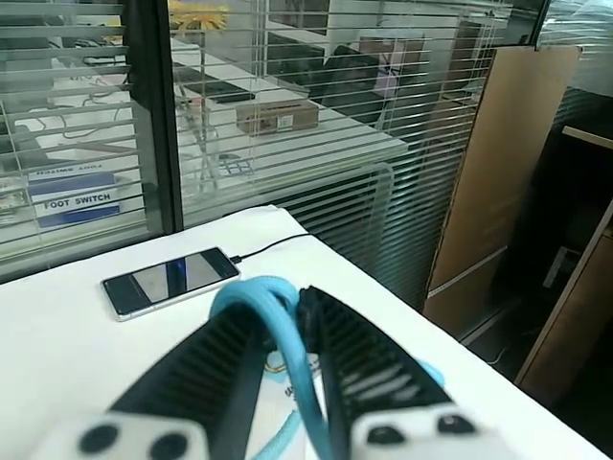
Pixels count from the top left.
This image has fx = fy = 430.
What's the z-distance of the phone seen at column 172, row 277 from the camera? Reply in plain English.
That's 56.8cm.
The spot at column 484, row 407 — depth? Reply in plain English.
Maybe 45.5cm.
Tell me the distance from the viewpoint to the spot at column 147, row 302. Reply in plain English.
52.8cm or so.
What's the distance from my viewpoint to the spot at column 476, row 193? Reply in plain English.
Approximately 116.0cm.
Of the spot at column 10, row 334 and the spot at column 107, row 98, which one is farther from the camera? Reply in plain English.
The spot at column 107, row 98.
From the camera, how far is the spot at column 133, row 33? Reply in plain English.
That's 51.8cm.
